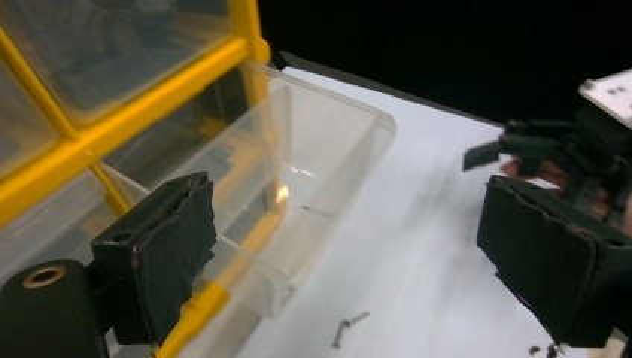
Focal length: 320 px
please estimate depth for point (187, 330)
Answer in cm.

Around 27.2 centimeters

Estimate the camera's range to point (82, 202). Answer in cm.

Around 15.1 centimeters

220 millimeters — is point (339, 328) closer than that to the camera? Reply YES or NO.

NO

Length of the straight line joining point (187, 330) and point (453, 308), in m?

Around 0.245 meters

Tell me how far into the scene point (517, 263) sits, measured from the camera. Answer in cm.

Around 7.8 centimeters

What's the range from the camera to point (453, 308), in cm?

Around 31.0 centimeters

